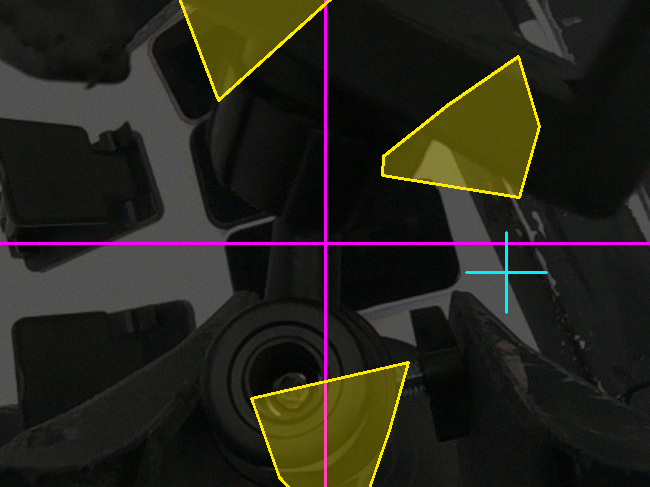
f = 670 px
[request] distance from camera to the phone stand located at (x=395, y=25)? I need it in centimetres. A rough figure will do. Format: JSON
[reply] {"answer_cm": 7}
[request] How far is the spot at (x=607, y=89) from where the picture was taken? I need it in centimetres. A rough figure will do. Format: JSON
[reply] {"answer_cm": 7}
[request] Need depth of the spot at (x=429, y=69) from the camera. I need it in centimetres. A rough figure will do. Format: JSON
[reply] {"answer_cm": 7}
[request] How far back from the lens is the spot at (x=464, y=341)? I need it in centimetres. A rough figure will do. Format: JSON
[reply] {"answer_cm": 12}
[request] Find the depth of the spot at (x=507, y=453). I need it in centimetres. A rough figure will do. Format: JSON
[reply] {"answer_cm": 9}
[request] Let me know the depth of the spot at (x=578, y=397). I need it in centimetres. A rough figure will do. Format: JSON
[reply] {"answer_cm": 9}
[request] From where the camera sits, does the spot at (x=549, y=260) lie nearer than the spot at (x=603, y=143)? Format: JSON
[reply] {"answer": false}
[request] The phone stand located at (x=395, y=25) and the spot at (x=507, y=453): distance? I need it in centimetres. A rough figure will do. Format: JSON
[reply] {"answer_cm": 6}
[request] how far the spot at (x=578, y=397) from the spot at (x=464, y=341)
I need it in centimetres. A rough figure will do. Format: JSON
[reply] {"answer_cm": 4}
